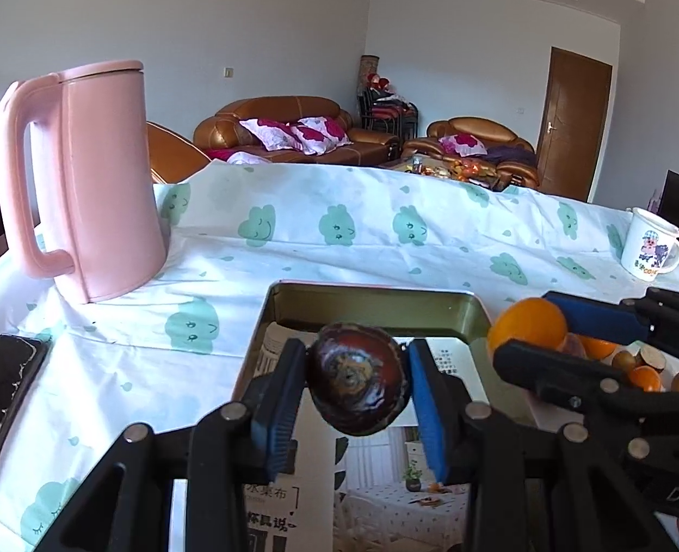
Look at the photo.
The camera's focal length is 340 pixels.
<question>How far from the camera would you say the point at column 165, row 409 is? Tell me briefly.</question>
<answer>The point at column 165, row 409 is at a depth of 17.2 centimeters.</answer>
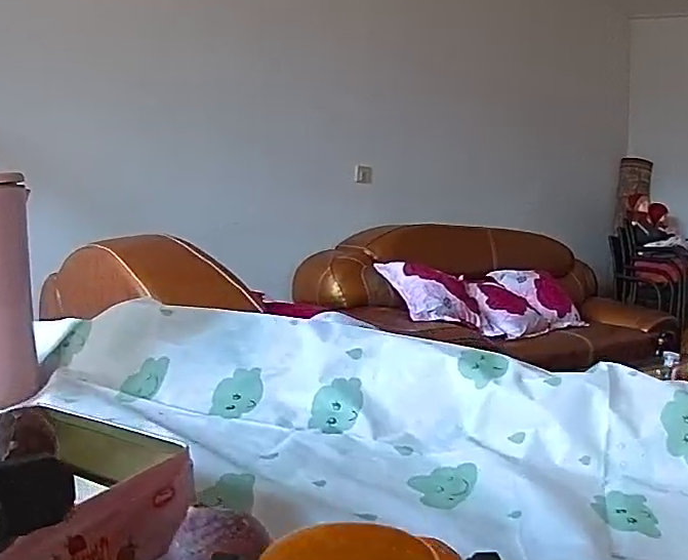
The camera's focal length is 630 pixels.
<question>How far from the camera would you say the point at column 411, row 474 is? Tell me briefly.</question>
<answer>The point at column 411, row 474 is at a depth of 40.9 centimeters.</answer>
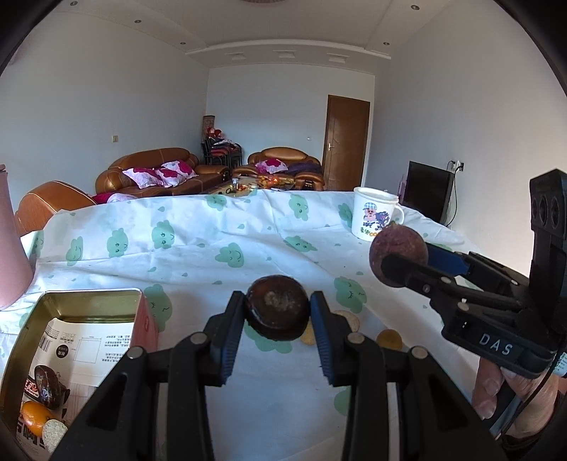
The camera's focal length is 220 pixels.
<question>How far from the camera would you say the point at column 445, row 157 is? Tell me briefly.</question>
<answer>The point at column 445, row 157 is at a depth of 139.7 centimeters.</answer>
